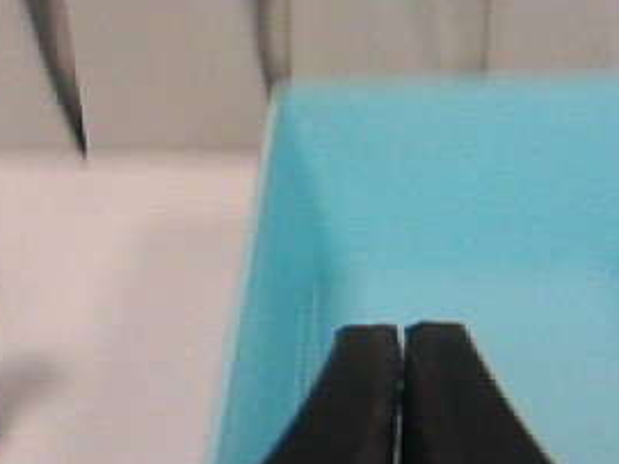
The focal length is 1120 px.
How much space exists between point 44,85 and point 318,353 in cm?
27.4

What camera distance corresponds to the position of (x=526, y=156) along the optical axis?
0.531 metres

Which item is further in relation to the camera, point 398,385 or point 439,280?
point 439,280

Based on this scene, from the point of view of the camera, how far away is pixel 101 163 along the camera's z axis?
709 millimetres

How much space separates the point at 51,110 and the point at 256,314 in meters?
0.345

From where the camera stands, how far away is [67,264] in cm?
61.0

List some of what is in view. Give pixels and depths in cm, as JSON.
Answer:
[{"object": "box", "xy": [256, 309], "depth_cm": 39.8}]

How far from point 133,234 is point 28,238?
5.6 centimetres

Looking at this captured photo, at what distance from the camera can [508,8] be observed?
2.047ft

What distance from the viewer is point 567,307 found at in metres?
0.538

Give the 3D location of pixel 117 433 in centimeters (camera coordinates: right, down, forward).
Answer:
(-8.0, 8.3, 49.0)

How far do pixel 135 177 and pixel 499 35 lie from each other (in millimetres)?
235

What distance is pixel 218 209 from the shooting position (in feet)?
2.140

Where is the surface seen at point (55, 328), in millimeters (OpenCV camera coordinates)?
(-121, 45, 559)

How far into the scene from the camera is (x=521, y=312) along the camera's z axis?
538 millimetres

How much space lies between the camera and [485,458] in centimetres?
8.6

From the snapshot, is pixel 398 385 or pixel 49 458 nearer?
pixel 398 385

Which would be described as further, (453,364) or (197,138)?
(197,138)
